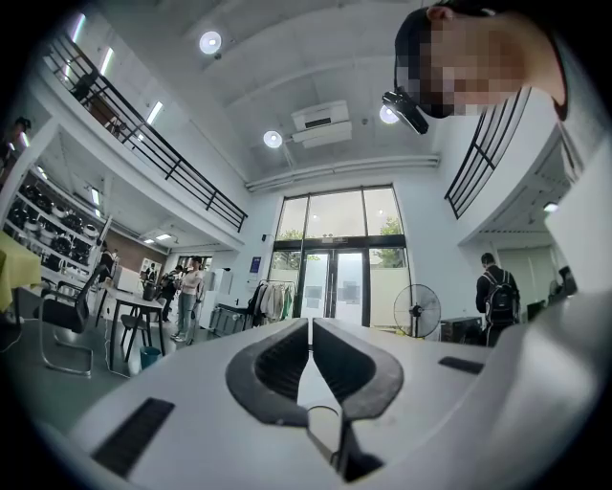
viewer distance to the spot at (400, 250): 121.1 inches
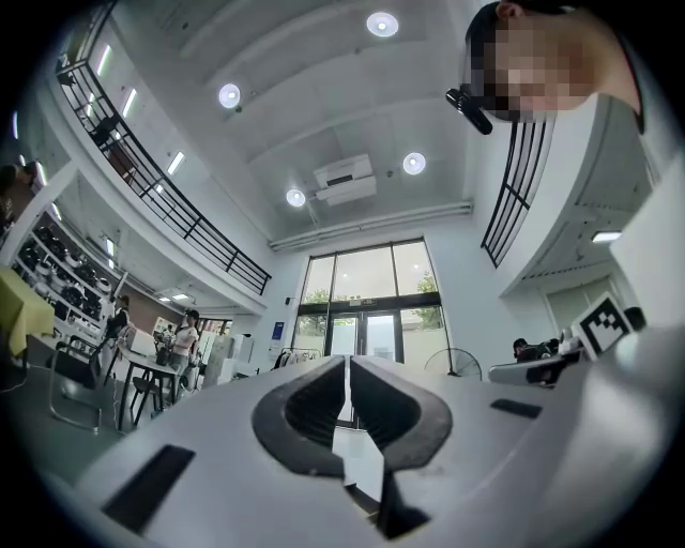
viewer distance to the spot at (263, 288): 182.5 inches
